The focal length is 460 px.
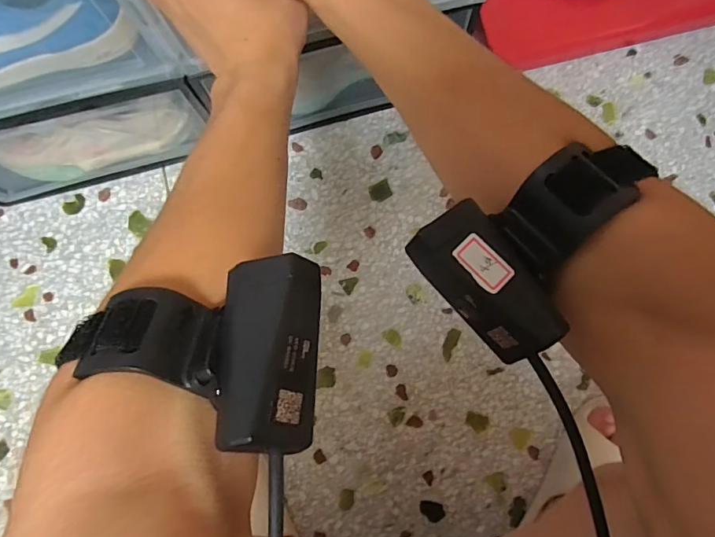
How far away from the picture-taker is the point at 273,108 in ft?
0.888

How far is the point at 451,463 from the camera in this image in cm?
58.8

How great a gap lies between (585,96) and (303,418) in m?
0.702

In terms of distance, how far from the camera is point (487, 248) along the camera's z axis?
0.604 feet

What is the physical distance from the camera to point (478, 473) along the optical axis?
0.584m

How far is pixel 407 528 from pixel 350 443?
130 mm

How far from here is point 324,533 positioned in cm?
58.0

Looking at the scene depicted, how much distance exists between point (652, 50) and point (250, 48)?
0.682 meters

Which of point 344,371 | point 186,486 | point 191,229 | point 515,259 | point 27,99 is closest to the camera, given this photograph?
point 186,486

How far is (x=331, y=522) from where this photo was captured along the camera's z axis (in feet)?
1.914

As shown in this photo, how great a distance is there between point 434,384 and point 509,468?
145 millimetres

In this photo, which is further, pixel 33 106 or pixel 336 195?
pixel 336 195

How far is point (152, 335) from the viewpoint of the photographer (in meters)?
0.172

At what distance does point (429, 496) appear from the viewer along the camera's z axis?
1.923 feet

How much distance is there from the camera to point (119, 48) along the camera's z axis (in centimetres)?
48.3

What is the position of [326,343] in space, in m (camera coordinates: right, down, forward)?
(-0.042, 0.105, 0.629)

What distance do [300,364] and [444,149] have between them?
13.1cm

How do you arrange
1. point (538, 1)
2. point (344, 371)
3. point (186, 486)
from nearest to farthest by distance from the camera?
point (186, 486) → point (344, 371) → point (538, 1)

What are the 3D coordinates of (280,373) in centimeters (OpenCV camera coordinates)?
(-2.7, 3.7, 15.9)

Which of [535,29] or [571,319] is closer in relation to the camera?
[571,319]

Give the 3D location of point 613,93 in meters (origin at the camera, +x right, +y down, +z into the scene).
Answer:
(0.386, -0.262, 0.674)

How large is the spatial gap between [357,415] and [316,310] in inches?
18.32

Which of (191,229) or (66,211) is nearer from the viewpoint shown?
(191,229)
